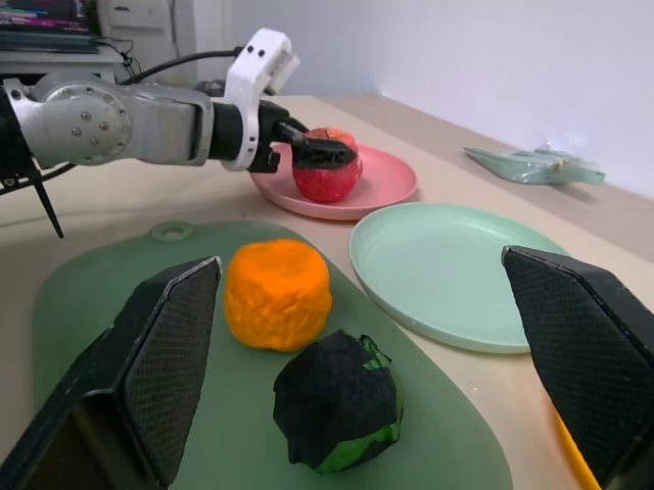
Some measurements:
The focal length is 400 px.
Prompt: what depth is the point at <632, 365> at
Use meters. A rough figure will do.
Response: 0.06 meters

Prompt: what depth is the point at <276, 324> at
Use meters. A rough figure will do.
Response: 0.23 meters

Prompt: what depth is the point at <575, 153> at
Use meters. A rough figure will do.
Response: 0.61 meters

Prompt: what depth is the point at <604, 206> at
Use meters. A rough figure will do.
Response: 0.51 meters

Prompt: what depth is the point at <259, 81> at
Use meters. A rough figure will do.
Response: 0.33 meters

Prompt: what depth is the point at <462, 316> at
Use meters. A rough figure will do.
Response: 0.29 meters

